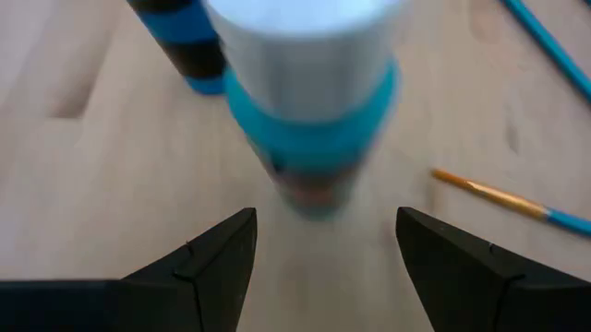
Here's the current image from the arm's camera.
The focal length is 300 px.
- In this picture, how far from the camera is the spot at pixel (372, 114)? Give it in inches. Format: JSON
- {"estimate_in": 2.5}
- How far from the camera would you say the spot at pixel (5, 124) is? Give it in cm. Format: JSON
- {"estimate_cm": 15.9}
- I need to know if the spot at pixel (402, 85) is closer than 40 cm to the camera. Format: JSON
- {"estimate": true}
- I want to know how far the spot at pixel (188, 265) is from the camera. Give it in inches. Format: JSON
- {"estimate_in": 2.5}
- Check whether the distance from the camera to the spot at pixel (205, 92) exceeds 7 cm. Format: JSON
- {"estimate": true}
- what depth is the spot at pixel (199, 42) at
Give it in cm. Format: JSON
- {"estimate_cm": 11.8}
